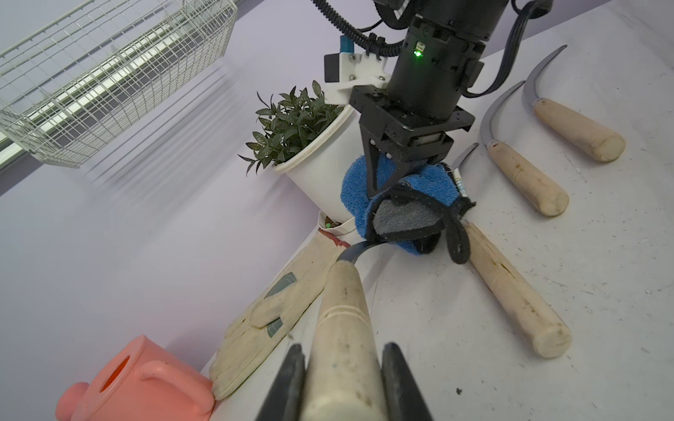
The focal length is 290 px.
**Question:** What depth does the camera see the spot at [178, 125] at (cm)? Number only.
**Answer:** 49.0

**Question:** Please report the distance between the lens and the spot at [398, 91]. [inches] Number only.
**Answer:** 8.7

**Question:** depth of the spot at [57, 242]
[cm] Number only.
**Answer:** 43.0

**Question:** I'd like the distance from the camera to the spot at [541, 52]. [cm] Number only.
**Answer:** 44.7

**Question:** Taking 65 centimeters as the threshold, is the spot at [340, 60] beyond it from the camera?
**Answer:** No.

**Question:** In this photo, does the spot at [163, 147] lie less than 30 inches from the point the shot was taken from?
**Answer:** Yes.

